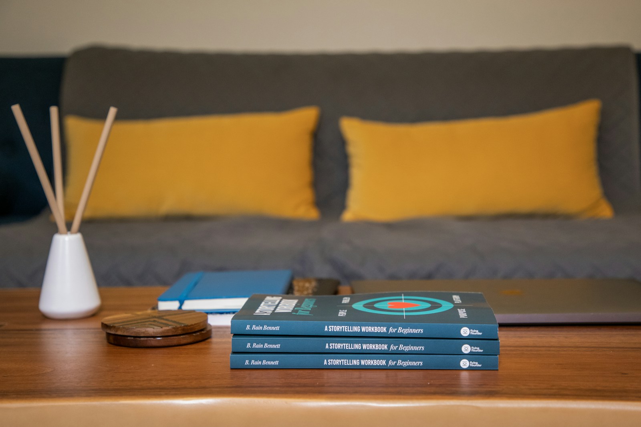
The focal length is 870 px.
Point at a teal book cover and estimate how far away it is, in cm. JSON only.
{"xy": [358, 360], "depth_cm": 73.9}
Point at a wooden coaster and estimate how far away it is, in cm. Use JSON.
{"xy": [156, 323], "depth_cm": 81.6}
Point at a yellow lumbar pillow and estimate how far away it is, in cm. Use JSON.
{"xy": [477, 166], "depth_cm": 157.5}
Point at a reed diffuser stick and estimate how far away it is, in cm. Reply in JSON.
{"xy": [39, 167], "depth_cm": 88.2}
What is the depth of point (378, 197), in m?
1.594
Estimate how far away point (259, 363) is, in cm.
74.3
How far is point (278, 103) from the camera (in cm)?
179.1
